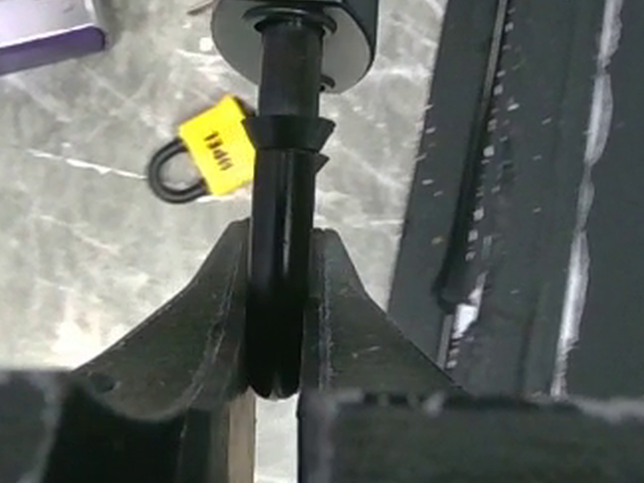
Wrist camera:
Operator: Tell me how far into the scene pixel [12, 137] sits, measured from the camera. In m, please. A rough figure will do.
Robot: 0.42 metres
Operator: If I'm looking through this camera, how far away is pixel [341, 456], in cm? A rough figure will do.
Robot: 3 centimetres
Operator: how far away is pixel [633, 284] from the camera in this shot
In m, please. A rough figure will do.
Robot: 0.46 metres
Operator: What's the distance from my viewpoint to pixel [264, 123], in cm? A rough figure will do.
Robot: 11 centimetres
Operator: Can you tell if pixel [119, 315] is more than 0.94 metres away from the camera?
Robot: Nope
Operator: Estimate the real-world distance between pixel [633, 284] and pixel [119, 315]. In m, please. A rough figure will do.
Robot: 0.29 metres
